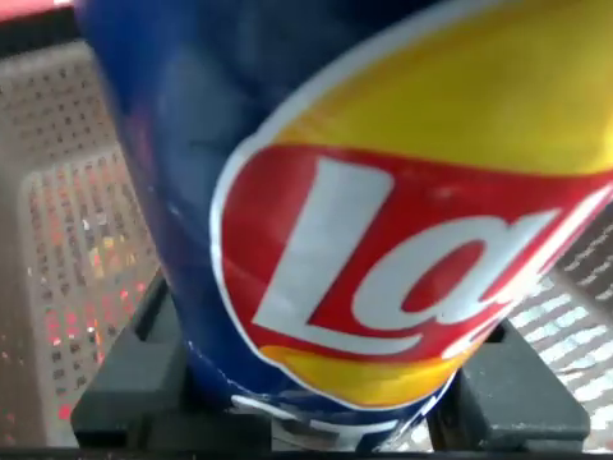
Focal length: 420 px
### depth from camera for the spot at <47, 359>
8.9 inches

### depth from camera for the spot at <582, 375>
9.3 inches

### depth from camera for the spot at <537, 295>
10.3 inches

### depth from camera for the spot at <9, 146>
11.2 inches

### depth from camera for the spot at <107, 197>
11.8 inches

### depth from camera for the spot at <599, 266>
9.7 inches

